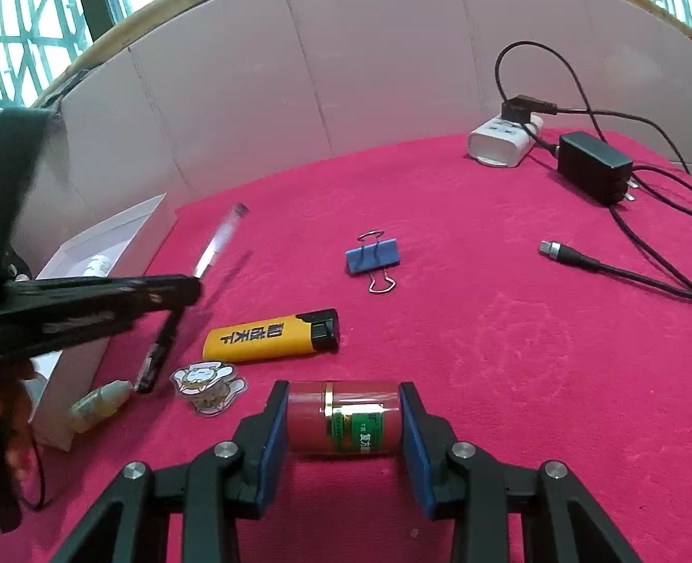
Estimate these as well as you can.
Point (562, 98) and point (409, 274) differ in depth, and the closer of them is point (409, 274).
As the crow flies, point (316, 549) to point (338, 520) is 0.6 in.
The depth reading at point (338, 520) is 3.6 in.
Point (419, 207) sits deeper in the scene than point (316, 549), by 5.5 in.
